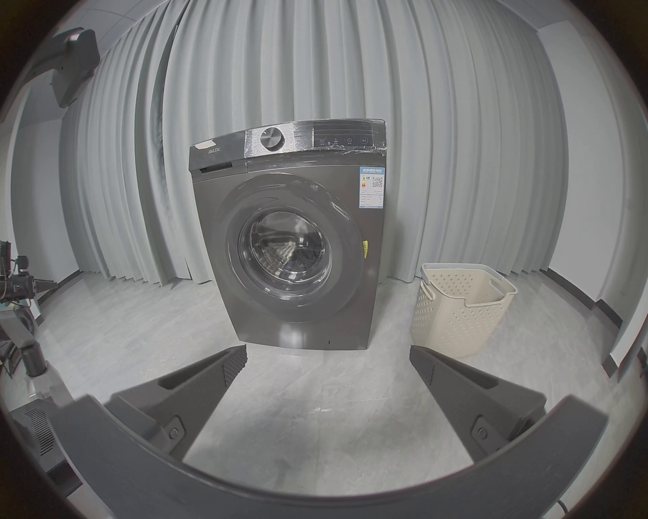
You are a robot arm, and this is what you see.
Input: Of the two, pixel [253, 288] and pixel [163, 246], which one is farther back? Tell me briefly.
Output: That would be pixel [163, 246].
Input: Does pixel [442, 373] appear deeper in the image than pixel [404, 161]? Write 1 for yes and 0 for no.
Output: 0
Input: Estimate the extra distance from the camera to pixel [277, 241] compared with pixel [335, 220]. I need it in centimeters. Tell me briefly.
Output: 7.9 centimeters.
Input: Where along the depth axis is pixel [218, 139], counting from the camera, in centimeters? Tell me briefly.
Output: The camera is 39.9 centimeters from pixel [218, 139].
